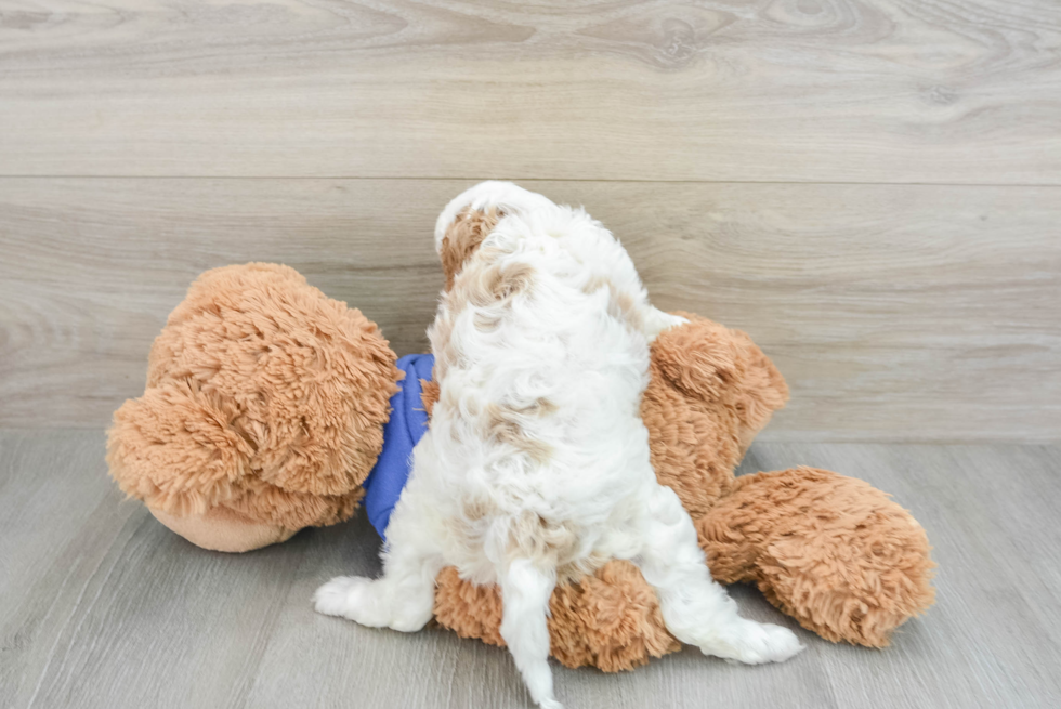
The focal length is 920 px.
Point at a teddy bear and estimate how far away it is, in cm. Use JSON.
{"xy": [354, 421], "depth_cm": 46.6}
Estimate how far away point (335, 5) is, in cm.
51.3
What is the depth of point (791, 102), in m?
0.532
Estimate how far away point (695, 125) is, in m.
0.537
